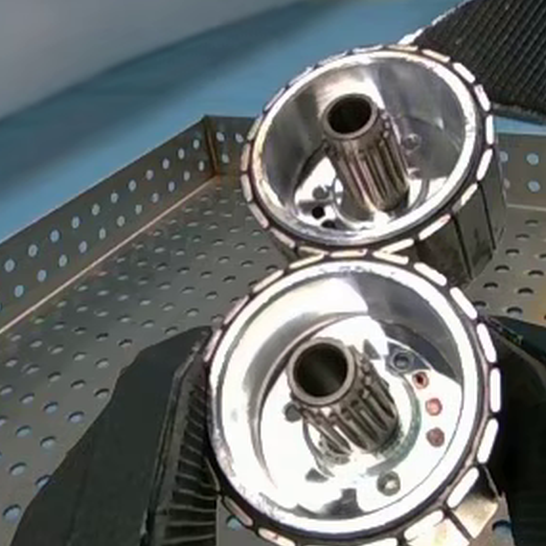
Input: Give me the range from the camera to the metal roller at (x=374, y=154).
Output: 3.9 inches
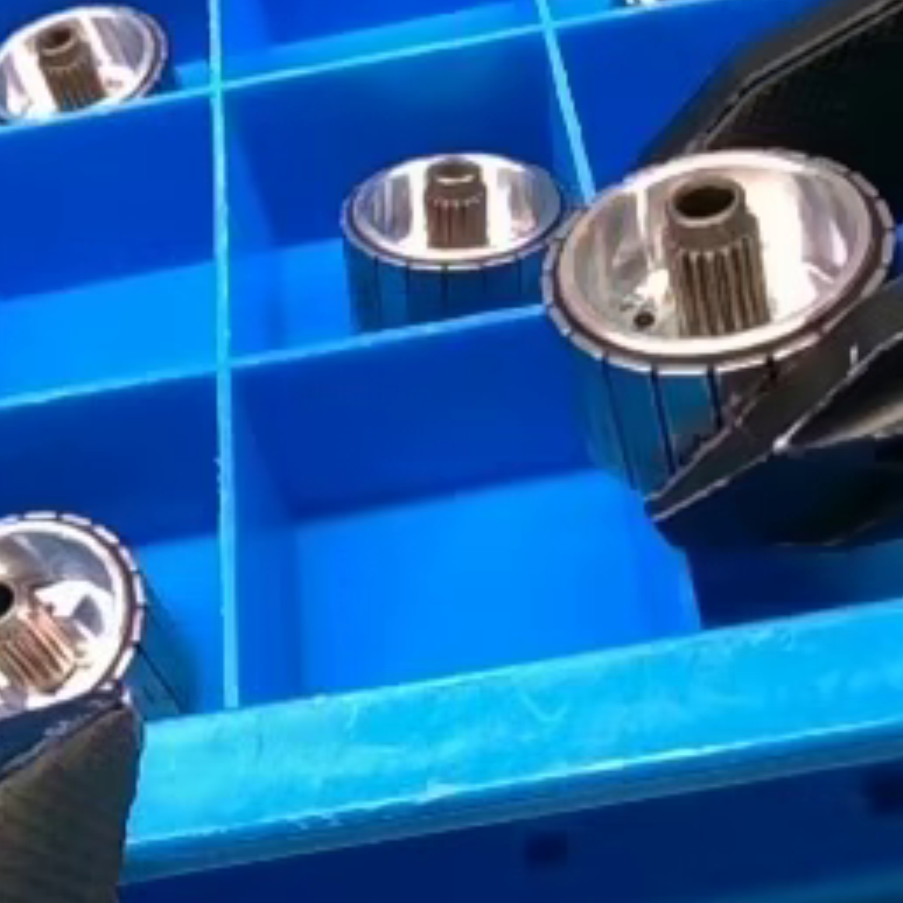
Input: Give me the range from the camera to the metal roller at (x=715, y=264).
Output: 5.3 inches
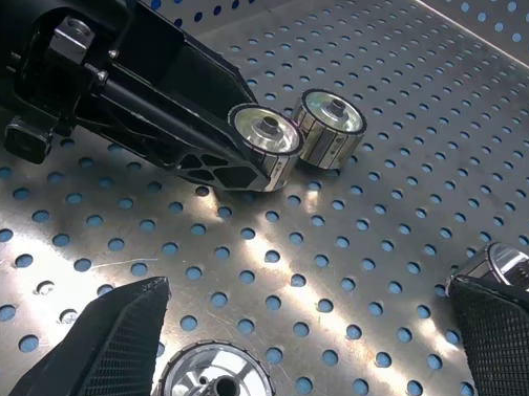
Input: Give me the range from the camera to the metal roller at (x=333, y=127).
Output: 7.8 inches
